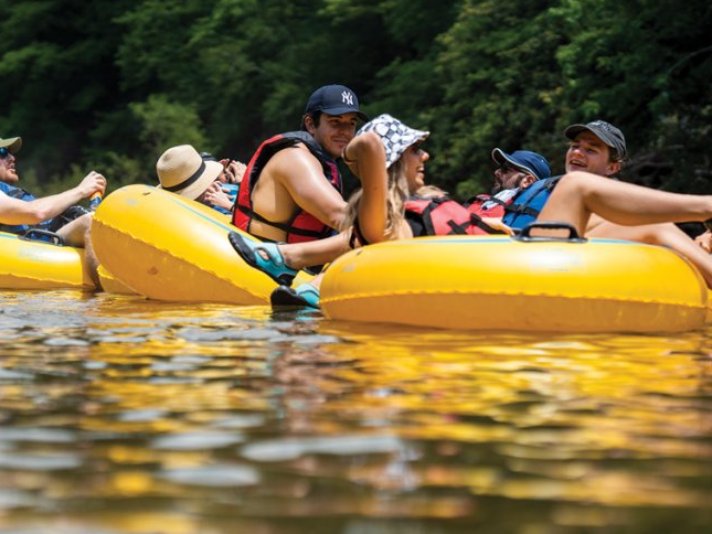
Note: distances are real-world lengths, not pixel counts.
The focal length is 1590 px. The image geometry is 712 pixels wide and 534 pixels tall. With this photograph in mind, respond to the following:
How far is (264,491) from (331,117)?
5063mm

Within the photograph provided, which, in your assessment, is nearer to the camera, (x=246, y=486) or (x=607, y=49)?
(x=246, y=486)

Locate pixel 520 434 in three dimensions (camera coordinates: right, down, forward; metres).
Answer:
(0.39, 0.40, 3.79)

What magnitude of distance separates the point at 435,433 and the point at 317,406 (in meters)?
0.47

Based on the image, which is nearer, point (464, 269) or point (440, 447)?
point (440, 447)

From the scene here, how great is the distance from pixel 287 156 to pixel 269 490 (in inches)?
196

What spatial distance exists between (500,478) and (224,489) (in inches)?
22.6

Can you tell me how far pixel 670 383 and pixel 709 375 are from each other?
28cm

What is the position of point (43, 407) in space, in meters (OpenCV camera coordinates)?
(-0.81, 0.37, 4.12)

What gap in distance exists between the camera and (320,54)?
30798 mm

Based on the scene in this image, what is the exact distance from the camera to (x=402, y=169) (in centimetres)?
698

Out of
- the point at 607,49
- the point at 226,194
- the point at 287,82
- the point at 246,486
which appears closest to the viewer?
the point at 246,486

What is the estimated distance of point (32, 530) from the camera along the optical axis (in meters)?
2.74

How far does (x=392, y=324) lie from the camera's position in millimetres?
6678

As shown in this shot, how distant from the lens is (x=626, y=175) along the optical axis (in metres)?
19.8

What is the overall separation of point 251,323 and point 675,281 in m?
1.79

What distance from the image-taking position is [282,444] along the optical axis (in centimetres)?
359

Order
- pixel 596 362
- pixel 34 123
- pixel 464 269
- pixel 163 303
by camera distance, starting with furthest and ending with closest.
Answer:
pixel 34 123, pixel 163 303, pixel 464 269, pixel 596 362

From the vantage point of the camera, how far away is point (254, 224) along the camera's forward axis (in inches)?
334

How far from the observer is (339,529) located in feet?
9.17

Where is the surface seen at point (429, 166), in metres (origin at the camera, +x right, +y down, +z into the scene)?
(1.08, -1.47, 23.20)

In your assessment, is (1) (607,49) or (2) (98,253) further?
(1) (607,49)

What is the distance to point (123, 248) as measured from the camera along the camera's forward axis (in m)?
8.87
